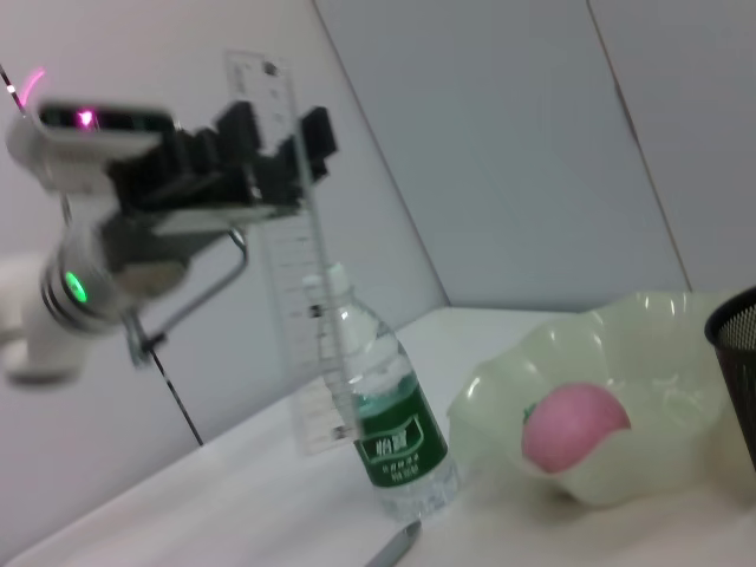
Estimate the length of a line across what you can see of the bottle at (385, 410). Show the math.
Actual size ≈ 16.9 cm
Opposite edges: (330, 287), (431, 513)
Size in pixels = sqrt((431 - 330)^2 + (513 - 287)^2) = 248 px
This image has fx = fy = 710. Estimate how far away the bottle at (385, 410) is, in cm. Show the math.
Depth = focal length * actual size / size in pixels = 710 * 16.9 / 248 = 48.4 cm
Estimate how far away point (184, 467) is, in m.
0.807
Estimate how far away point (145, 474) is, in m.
0.844
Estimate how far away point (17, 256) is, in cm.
77.8
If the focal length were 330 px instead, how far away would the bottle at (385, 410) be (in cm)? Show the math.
Depth = focal length * actual size / size in pixels = 330 * 16.9 / 248 = 22.5 cm
